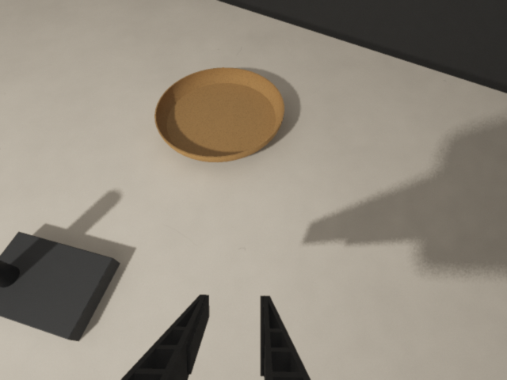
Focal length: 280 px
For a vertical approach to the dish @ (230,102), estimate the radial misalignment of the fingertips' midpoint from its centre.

16.5 cm

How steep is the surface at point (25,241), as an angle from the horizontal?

0°

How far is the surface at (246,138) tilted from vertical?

90°

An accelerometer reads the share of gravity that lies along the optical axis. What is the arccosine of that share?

32°

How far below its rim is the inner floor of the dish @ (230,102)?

1.2 cm

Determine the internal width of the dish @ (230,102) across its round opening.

10.6 cm

